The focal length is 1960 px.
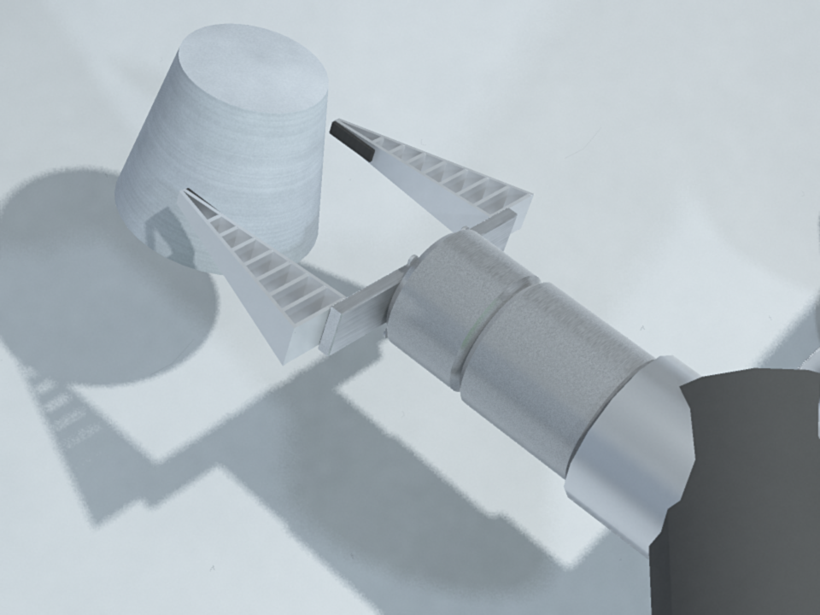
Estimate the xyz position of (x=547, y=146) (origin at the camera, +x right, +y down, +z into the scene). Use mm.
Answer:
(73, -86, 1038)

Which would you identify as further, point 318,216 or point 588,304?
point 588,304

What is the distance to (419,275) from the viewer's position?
765 mm

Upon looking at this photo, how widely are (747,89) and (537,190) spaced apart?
0.439 ft

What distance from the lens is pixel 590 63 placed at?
1.065m

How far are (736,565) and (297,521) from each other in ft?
0.982

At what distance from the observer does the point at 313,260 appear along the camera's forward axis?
3.283 ft

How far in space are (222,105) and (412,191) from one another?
10.2 cm

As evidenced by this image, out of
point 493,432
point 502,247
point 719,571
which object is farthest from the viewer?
point 493,432

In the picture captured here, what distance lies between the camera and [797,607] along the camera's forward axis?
67.3 cm

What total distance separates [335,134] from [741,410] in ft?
0.794

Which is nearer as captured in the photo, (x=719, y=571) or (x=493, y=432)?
(x=719, y=571)

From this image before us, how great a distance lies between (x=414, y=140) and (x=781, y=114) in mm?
198

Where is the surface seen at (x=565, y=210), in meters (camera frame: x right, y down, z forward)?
(0.081, -0.051, 1.020)

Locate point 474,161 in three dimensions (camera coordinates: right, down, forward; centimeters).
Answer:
(3.4, -7.7, 103.2)

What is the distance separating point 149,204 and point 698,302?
314mm

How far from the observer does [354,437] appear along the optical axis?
954 mm

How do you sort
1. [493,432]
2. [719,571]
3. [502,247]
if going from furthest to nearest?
[493,432] → [502,247] → [719,571]

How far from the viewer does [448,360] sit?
2.501ft

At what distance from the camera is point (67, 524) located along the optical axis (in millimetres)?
928

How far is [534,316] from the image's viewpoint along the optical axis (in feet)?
2.460

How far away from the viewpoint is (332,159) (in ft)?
3.381
